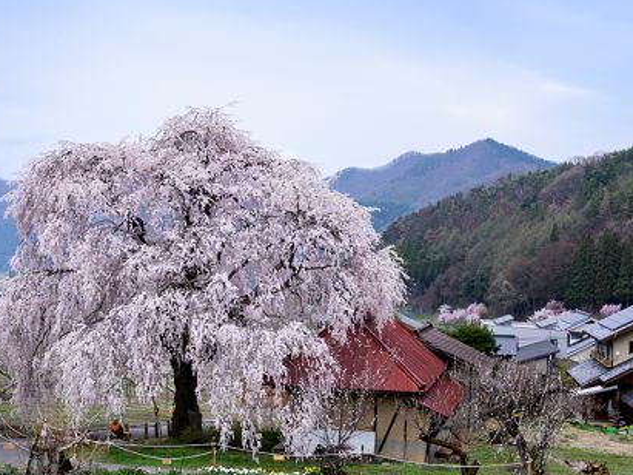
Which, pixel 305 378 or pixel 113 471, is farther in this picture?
pixel 305 378

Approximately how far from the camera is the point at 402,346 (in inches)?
1130

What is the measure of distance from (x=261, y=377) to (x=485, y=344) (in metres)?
32.6

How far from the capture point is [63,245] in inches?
947

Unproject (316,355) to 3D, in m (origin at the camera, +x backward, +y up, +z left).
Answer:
(-22.88, -2.93, 0.00)

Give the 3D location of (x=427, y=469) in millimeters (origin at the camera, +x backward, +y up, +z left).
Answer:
(-23095, -5846, -2797)

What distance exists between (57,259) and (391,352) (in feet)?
30.8

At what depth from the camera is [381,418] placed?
25.1m

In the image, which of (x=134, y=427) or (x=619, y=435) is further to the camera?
(x=619, y=435)

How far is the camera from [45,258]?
25.1 meters

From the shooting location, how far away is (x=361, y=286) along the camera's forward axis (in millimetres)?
25579

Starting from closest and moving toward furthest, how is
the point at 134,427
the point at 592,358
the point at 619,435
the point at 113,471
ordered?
the point at 113,471 < the point at 134,427 < the point at 619,435 < the point at 592,358

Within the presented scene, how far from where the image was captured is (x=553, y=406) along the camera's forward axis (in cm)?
2174

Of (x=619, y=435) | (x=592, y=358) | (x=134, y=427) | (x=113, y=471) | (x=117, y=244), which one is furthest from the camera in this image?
(x=592, y=358)

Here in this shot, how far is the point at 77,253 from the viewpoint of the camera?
23044 millimetres

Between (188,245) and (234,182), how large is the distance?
2706 mm

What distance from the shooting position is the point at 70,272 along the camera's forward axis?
78.3 feet

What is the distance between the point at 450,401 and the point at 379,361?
18.1 feet

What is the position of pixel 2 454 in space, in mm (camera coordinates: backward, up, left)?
(-22863, -5264, 7629)

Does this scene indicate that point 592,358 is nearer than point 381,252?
No

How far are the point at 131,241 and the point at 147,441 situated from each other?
5886 millimetres

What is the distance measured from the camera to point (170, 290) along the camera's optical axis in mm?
22799

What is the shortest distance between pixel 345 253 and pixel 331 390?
3.72 m
